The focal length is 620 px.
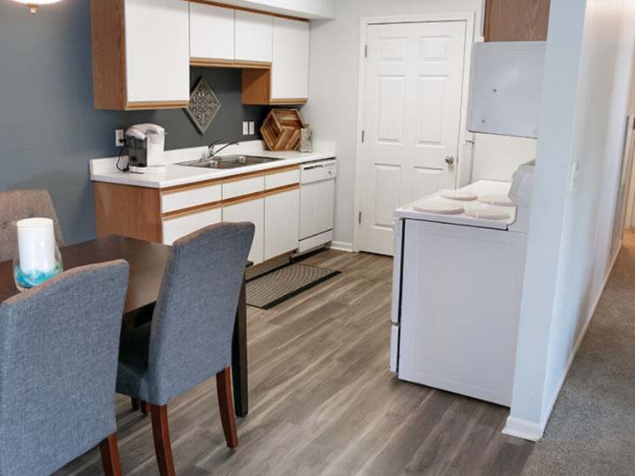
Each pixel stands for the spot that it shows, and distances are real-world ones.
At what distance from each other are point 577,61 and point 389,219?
3.07 m

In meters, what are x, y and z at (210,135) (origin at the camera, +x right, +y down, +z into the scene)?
(-0.87, -0.83, 4.94)

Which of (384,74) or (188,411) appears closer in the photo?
(188,411)

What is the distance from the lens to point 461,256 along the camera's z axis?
2965mm

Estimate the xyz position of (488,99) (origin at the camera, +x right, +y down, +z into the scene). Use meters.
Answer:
(0.78, -0.64, 2.89)

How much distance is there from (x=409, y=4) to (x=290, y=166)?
5.28 ft

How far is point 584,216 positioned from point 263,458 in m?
1.91

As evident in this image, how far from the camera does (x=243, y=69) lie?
5112mm

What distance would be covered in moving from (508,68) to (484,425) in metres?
1.60

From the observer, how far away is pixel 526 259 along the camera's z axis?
8.80 ft

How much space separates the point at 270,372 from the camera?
3.26m

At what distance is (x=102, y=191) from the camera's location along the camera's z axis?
3950mm

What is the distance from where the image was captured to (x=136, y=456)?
8.18ft

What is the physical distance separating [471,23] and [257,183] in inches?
81.0

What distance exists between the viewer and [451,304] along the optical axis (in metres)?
3.03

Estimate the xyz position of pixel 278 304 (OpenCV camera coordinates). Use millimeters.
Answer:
(-272, 451, 4255)

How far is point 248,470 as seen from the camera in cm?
244

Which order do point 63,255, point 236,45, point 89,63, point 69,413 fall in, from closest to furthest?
point 69,413, point 63,255, point 89,63, point 236,45

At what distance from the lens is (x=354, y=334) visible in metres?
3.79

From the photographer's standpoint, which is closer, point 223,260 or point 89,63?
point 223,260

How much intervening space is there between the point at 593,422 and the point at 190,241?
2089mm

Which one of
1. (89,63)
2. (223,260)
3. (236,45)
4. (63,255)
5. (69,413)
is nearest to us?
(69,413)

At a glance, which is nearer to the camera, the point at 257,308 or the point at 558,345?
the point at 558,345
